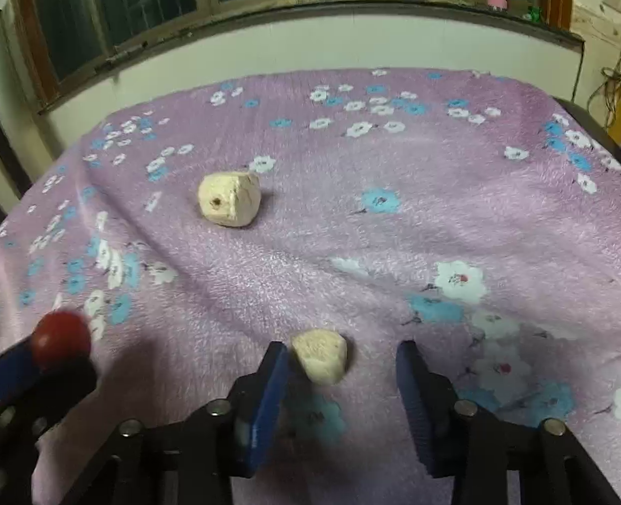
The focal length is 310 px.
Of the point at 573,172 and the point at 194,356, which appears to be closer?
the point at 194,356

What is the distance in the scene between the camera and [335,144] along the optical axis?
0.22 m

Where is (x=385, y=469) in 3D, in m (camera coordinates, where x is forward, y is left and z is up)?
(0.085, -0.024, -0.074)

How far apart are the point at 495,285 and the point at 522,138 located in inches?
6.26

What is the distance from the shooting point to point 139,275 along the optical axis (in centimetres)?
15.1

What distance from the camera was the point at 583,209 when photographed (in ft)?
0.44

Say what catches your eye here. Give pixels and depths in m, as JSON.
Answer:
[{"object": "larger pale chunk", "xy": [229, 198], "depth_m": 0.161}, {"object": "small pale fruit chunk", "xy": [322, 356], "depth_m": 0.108}]

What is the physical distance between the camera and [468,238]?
0.457 feet

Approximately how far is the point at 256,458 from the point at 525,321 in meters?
0.11

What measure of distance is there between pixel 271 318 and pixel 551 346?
114 mm

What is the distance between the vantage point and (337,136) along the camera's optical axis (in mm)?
231

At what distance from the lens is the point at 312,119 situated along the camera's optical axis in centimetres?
26.5

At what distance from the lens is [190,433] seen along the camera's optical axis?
0.07 m

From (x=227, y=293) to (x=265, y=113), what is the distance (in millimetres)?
229

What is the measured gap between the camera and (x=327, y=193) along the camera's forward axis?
0.19m

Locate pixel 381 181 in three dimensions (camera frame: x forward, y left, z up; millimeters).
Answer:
(183, -43, 44)

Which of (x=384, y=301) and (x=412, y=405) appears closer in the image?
(x=412, y=405)

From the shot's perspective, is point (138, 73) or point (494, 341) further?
point (138, 73)
